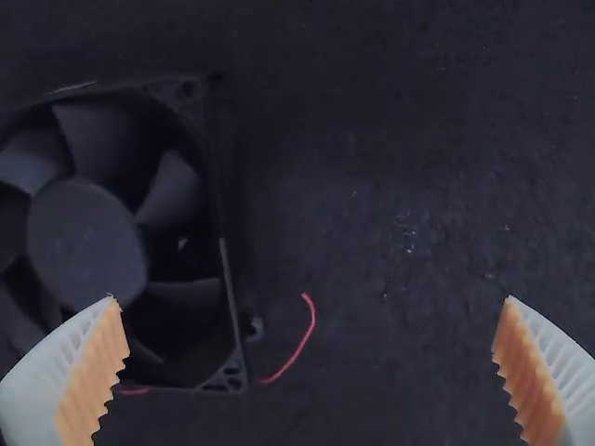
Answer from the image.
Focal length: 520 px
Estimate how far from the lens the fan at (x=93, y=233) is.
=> Approx. 13.5 cm.
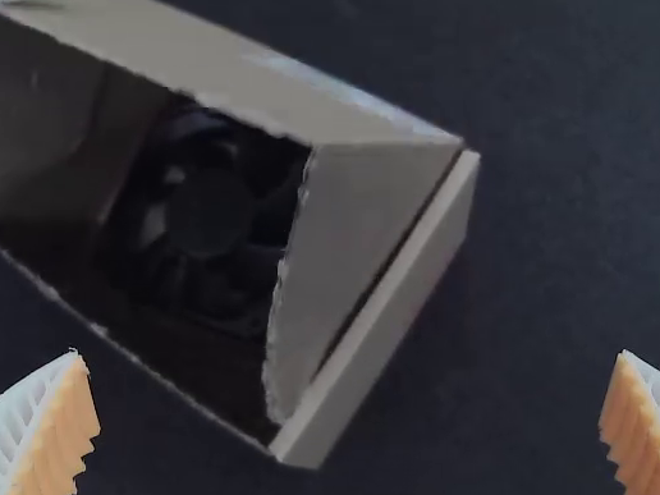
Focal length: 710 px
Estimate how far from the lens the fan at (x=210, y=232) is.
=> Approx. 32.0 cm.
